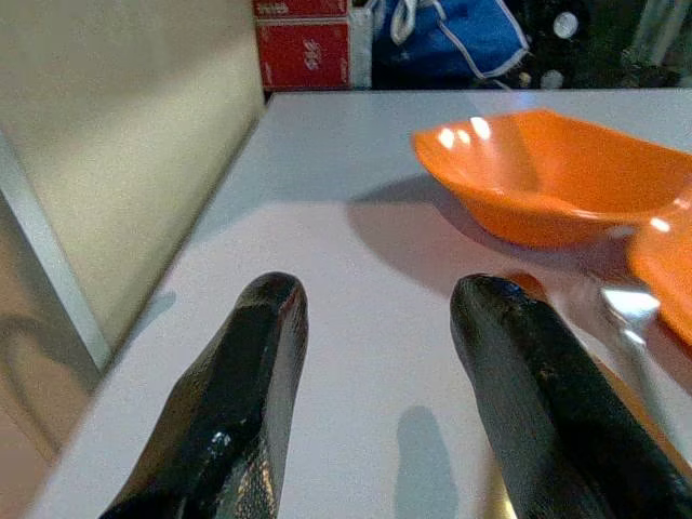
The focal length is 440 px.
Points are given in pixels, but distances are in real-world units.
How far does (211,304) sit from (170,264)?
0.448ft

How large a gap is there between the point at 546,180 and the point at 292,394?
1.154 feet

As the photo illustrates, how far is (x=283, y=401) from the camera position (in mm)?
73

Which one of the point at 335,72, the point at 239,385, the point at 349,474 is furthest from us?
the point at 335,72

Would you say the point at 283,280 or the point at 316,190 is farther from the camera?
the point at 316,190

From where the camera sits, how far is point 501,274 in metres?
0.29

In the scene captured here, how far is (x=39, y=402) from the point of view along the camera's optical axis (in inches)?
12.10

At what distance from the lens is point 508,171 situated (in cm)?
37.5

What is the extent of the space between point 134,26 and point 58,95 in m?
0.12

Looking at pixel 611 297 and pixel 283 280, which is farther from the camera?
pixel 611 297

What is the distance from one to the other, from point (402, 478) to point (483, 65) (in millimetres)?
761

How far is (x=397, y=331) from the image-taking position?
0.25 m

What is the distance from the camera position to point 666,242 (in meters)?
0.29

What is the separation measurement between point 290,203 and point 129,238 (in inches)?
5.18

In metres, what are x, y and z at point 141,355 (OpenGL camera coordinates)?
(-0.112, -0.054, -0.236)

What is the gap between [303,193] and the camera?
40.0 centimetres

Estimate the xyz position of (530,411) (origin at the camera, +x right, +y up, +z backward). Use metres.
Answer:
(0.027, -0.024, -0.066)

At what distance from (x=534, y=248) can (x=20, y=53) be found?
1.068ft

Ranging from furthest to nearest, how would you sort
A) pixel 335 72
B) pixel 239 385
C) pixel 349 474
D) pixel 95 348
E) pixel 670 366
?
pixel 335 72 → pixel 95 348 → pixel 670 366 → pixel 349 474 → pixel 239 385

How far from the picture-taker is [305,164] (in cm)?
45.3

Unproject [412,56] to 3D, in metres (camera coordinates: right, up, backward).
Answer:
(0.111, 0.341, -0.751)

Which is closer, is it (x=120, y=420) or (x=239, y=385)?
(x=239, y=385)

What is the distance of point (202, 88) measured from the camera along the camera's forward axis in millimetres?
470
